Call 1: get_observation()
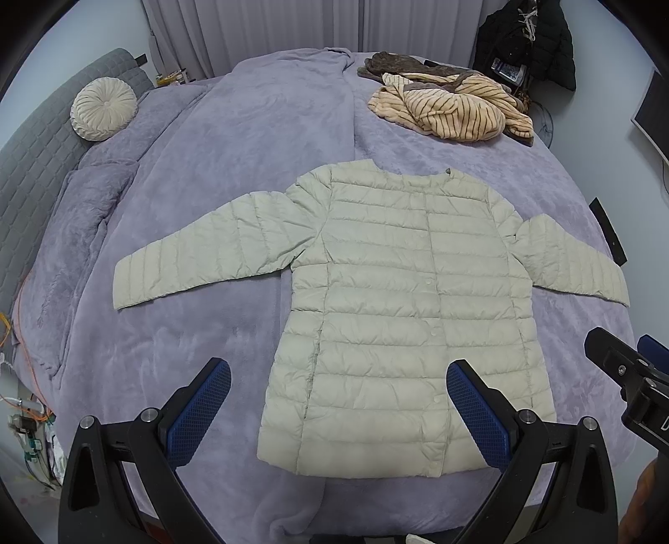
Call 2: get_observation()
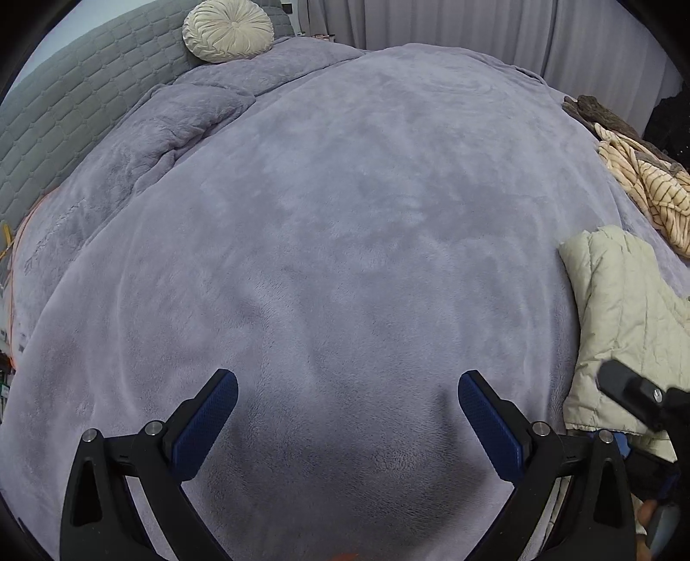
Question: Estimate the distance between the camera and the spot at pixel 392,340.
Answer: 6.2 inches

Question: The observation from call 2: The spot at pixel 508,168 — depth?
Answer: 9.3 inches

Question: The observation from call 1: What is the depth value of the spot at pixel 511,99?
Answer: 21.0 inches

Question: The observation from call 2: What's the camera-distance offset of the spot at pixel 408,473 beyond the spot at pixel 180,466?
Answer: 2.5 inches

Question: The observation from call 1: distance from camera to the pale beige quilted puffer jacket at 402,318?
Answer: 13.8 inches

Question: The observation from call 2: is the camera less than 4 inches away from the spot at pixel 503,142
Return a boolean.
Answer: False

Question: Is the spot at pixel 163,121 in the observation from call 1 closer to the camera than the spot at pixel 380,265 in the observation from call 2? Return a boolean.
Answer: False

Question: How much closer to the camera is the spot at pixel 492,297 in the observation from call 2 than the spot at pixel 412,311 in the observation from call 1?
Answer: 7.4 inches

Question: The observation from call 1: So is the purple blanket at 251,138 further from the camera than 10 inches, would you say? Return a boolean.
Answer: True

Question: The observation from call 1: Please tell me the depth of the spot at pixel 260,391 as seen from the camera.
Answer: 13.1 inches

